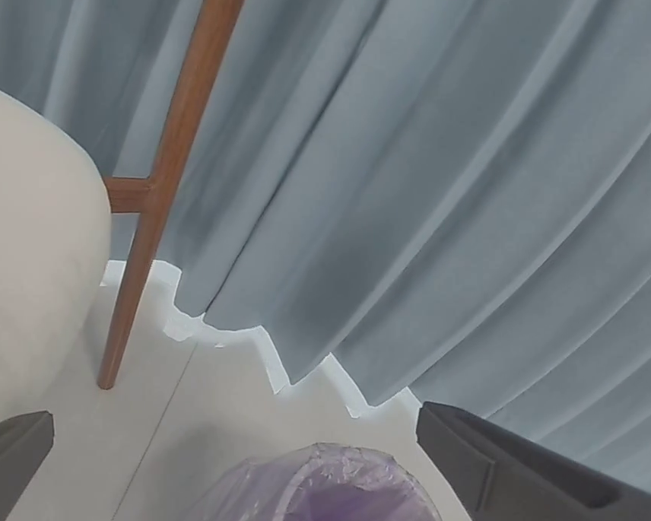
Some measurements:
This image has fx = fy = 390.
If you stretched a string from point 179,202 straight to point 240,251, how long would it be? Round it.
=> 6 inches
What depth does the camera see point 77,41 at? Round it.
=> 17 inches
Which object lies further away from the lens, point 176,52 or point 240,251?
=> Point 240,251
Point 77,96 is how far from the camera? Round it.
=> 20 inches
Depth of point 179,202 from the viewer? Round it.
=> 26 inches
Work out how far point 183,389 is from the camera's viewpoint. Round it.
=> 24 inches
